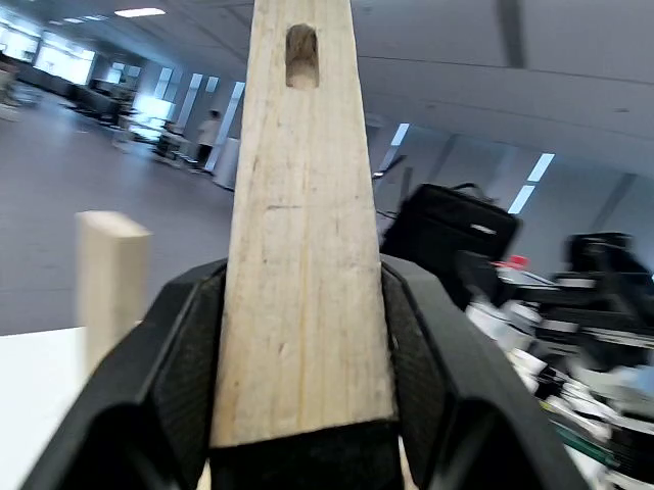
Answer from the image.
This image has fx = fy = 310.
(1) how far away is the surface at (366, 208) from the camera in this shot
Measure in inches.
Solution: I'd say 3.4 inches.
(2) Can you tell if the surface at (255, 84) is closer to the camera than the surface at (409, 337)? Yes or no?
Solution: No.
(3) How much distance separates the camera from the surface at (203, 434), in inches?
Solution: That's 2.5 inches.
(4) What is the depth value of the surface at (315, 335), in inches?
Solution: 2.8 inches from the camera.
